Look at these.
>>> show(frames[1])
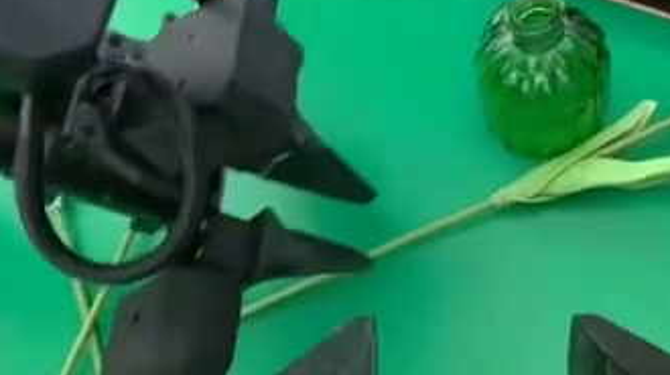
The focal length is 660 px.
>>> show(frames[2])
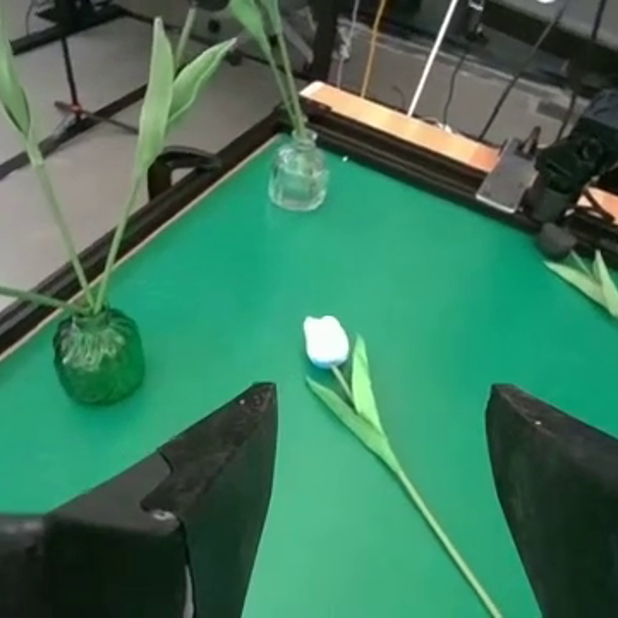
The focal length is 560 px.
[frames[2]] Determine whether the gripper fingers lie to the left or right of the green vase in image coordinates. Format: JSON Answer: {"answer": "right"}
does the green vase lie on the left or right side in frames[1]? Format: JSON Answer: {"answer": "right"}
